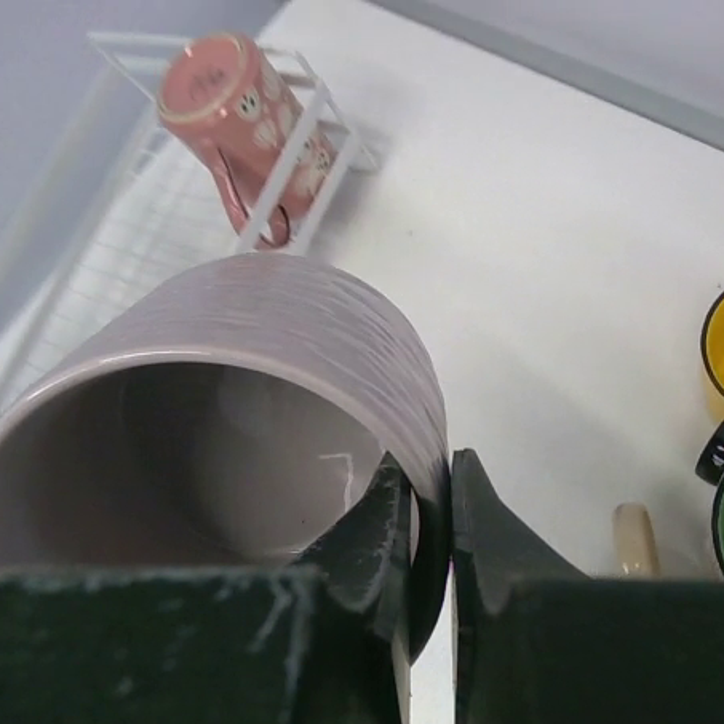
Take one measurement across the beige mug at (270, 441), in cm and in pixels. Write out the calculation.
Physical span ~ 7.9 cm
Edge pixels: (18, 399), (447, 472)
Span in pixels = sqrt((447 - 18)**2 + (472 - 399)**2) = 435 px
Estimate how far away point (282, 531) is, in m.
0.197
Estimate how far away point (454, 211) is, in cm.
51.6
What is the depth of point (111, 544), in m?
0.157
